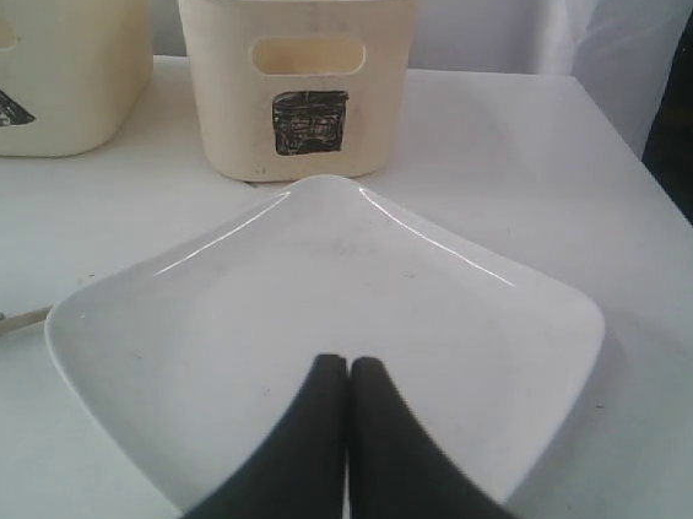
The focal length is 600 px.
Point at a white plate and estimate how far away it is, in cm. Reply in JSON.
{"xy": [324, 274], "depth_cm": 40.8}
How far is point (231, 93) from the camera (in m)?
0.44
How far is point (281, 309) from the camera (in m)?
0.38
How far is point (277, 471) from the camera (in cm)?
7.5
